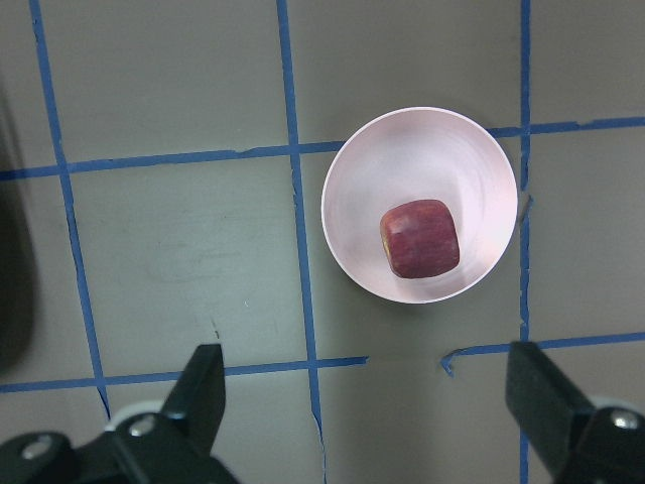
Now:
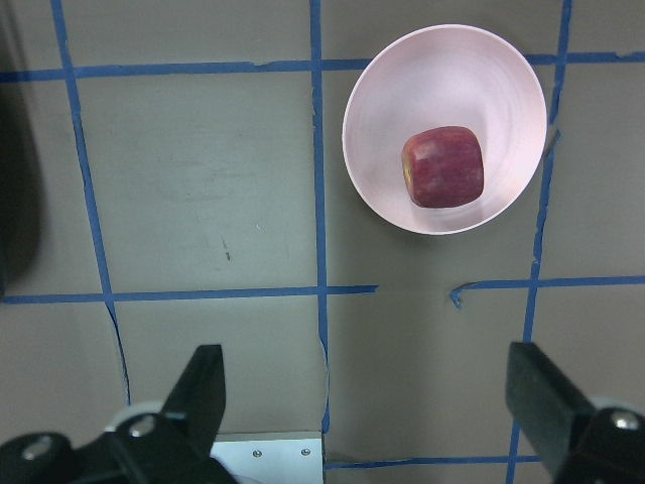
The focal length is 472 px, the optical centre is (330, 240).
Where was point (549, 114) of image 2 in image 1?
[520, 182]
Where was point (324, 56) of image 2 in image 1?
[301, 141]
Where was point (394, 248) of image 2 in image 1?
[381, 318]
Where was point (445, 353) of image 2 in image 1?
[442, 423]
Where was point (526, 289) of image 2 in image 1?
hidden
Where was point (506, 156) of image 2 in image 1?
[482, 224]
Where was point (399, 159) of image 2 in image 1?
[378, 233]
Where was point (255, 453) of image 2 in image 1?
out of view
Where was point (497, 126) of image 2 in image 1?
[470, 196]
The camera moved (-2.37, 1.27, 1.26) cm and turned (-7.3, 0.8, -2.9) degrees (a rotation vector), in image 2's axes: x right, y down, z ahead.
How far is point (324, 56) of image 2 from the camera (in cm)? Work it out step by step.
In image 1: (301, 141)
Lens distortion: small
Corrected for the turn = (301, 141) rotated by (7.3, -0.8, 2.9) degrees = (300, 74)
Shift in x = 300 - 324 = -24 px
Pixels from centre = 300 - 330 = -30 px
Depth = (focal length * move right - pixels from centre * move ahead) / shift = (472 * (-2.37) - (-30) * 1.26) / (-24) = (-1118.64 - (-37.8)) / (-24) = -1080.84 / (-24) = 45.0 cm
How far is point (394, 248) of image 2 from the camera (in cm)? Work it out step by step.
In image 1: (381, 318)
Lens distortion: small
Corrected for the turn = (381, 318) rotated by (7.3, -0.8, 2.9) degrees = (371, 259)
Shift in x = 371 - 394 = -23 px
Pixels from centre = 371 - 330 = 41 px
Depth = (focal length * move right - pixels from centre * move ahead) / shift = (472 * (-2.37) - 41 * 1.26) / (-23) = (-1118.64 - 51.66) / (-23) = -1170.3 / (-23) = 50.9 cm
